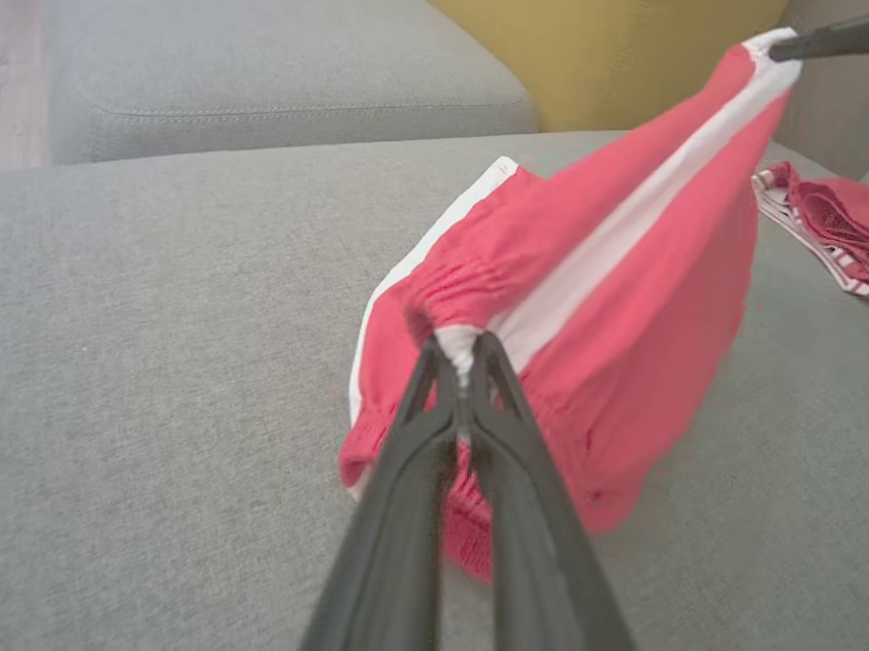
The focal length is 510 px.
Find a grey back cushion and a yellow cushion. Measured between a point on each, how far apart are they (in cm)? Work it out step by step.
Grey back cushion: at (266, 44), depth: about 54.8 cm
Yellow cushion: at (585, 1), depth: about 63.9 cm
Gap in the image plane: about 38.7 cm
Depth gap = 63.9 - 54.8 = 9.1 cm
Distance = sqrt(gap in the image plane^2 + depth gap^2) = sqrt(38.7^2 + 9.1^2) = 39.8 cm
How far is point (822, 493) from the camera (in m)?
0.263
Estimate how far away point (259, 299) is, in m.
0.262
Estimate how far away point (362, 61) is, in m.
0.580
